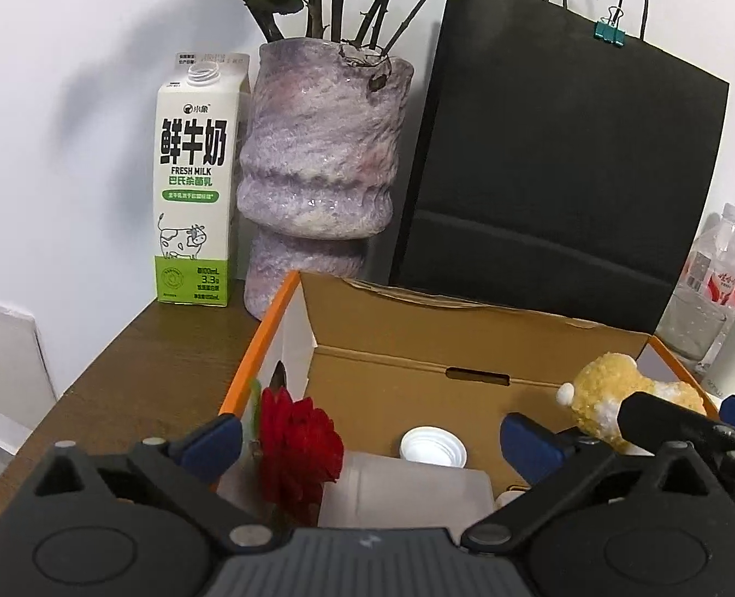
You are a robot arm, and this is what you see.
Would you say the tabletop at pixel (147, 360) lies more than 640 mm from where the camera is?
Options: Yes | No
=> No
Estimate the real-world distance between the milk carton at pixel (196, 191) and the spot at (393, 17).
Options: 84 mm | 174 mm | 251 mm | 121 mm
=> 251 mm
What is the direct line distance between the white-capped bottle at pixel (420, 475) and the tabletop at pixel (147, 360)?
Options: 228 mm | 775 mm | 420 mm
=> 228 mm
